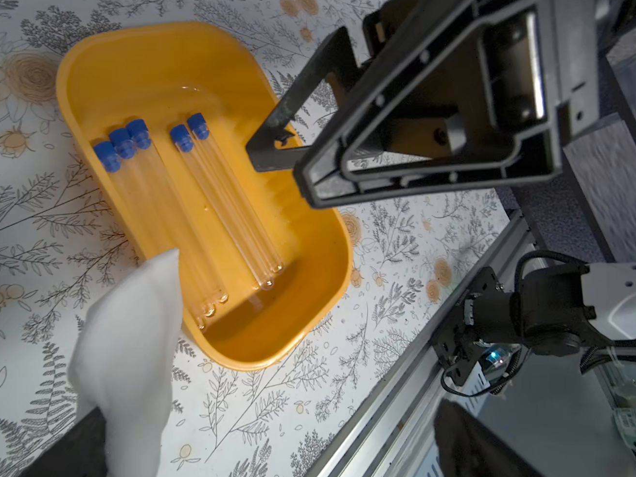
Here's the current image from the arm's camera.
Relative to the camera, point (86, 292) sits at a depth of 8 inches.
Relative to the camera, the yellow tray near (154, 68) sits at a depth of 10 inches.
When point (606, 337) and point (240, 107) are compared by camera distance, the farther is point (606, 337).
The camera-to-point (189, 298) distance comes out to 10 inches.
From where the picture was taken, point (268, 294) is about 12 inches away.
